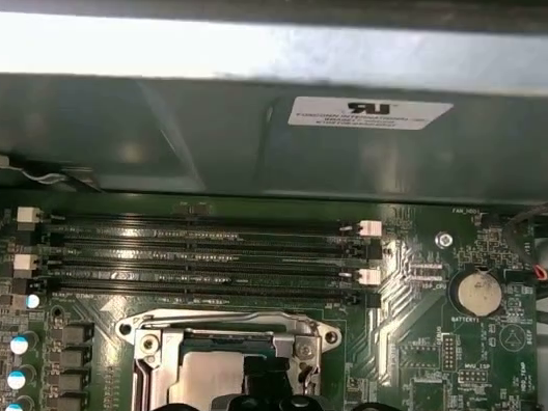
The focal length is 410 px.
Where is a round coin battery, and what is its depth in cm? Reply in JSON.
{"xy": [480, 292], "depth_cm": 18.4}
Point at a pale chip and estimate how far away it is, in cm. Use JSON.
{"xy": [206, 384], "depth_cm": 17.9}
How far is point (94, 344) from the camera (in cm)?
18.7
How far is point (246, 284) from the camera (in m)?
0.19
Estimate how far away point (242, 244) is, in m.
0.19
